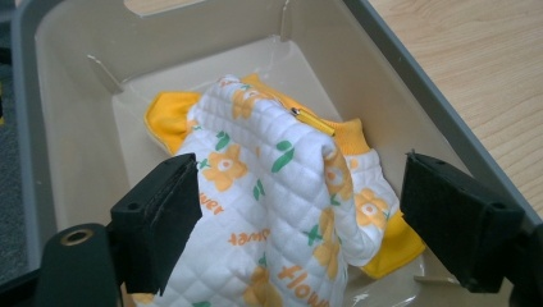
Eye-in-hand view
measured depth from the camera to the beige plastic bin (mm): 207
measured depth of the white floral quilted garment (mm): 110
